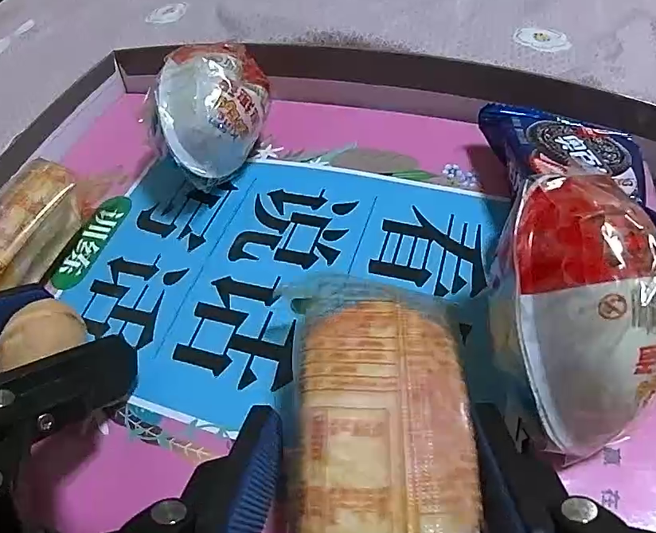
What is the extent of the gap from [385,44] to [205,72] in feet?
0.398

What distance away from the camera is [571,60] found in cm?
24.1

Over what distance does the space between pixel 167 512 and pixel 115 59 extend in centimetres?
25.5

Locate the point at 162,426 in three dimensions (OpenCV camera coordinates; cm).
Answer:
(-5.0, 4.6, 13.3)

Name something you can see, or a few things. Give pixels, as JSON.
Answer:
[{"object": "clear-wrapped orange cracker pack", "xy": [391, 452]}]

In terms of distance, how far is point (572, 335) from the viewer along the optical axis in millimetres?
96

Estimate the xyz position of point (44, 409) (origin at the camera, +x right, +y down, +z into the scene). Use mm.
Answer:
(-66, 32, 96)

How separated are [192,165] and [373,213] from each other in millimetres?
70

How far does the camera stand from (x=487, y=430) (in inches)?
3.96

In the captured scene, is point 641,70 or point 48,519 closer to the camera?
point 48,519

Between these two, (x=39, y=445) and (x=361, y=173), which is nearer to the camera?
(x=39, y=445)

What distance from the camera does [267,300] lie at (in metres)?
0.159

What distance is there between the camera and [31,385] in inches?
3.92

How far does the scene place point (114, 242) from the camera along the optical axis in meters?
0.186

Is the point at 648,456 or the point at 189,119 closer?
the point at 648,456

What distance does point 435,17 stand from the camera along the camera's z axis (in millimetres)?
282

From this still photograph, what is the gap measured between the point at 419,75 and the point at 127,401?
179 millimetres

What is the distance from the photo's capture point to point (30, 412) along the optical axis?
9.1 centimetres
